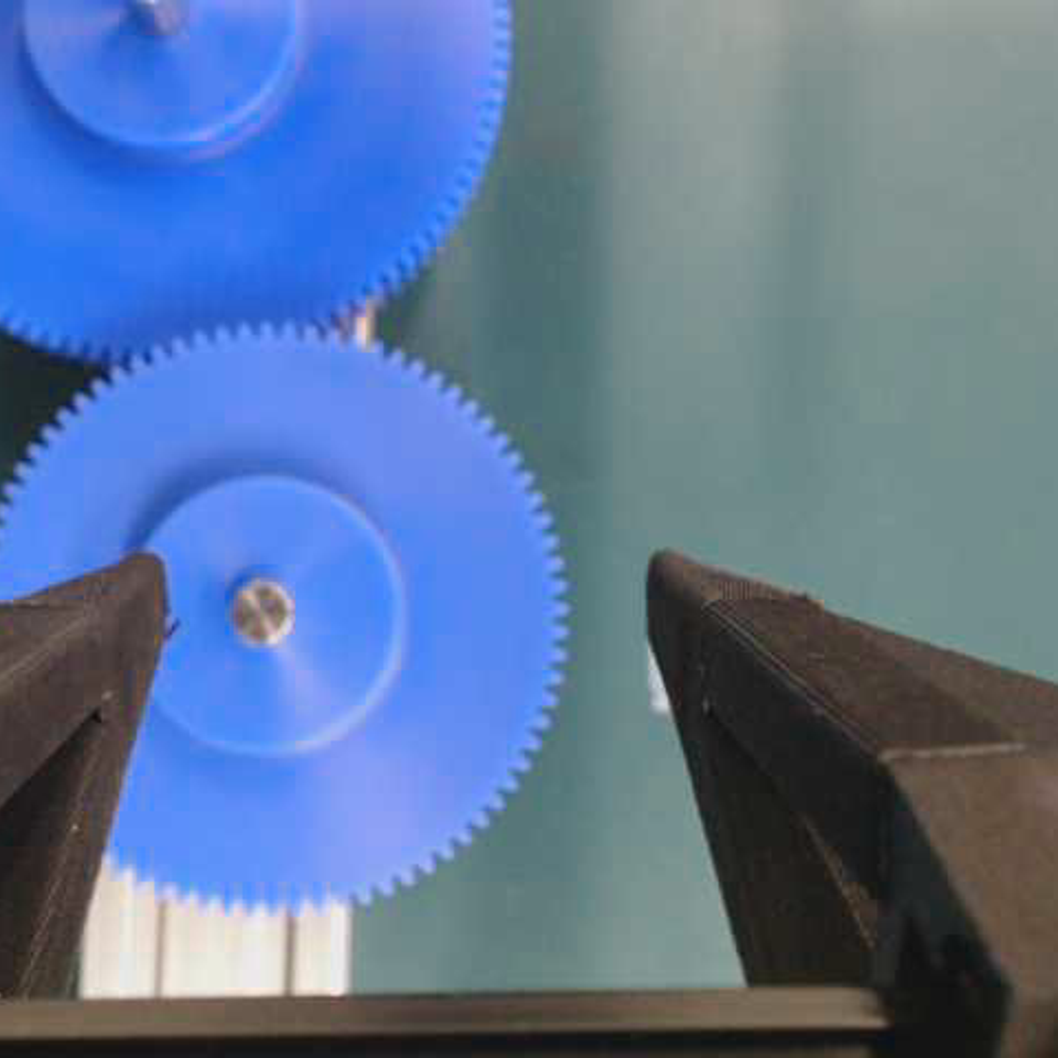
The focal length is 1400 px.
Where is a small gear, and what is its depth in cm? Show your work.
Location: (351, 534)
Edge pixels: (161, 354), (425, 870)
Size in pixels = sqrt((425 - 161)^2 + (870 - 354)^2) = 580 px
Real size ≈ 12.0 cm
Distance from the camera = focal length * real size / size in pixels = 1400 * 12.0 / 580 = 29.0 cm
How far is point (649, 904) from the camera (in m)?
0.346
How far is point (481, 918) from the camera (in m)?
0.345
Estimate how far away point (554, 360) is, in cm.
35.9
